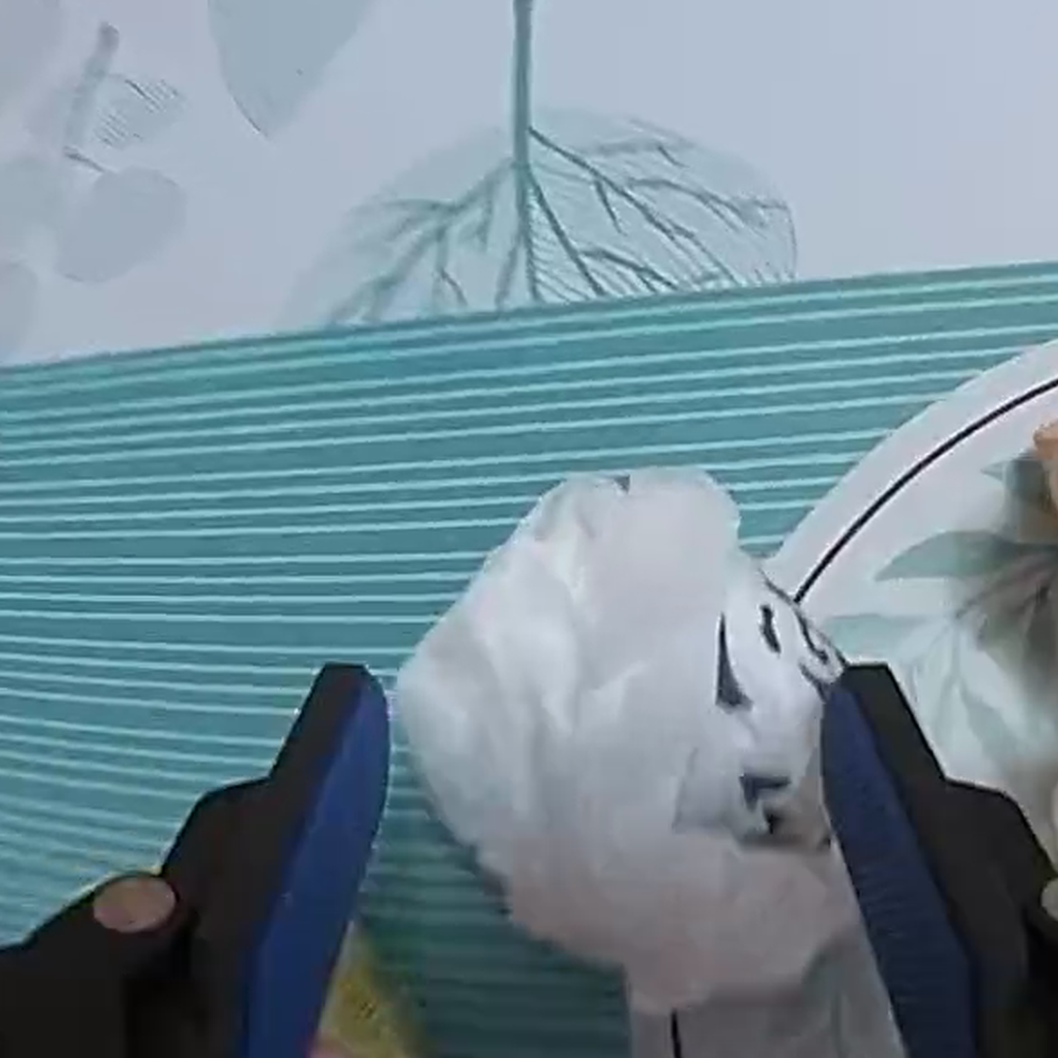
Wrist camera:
### Not the length, the width: how wide is the white plastic bag located at x=614, y=703? Tell me briefly.
Approximately 5.0 centimetres.

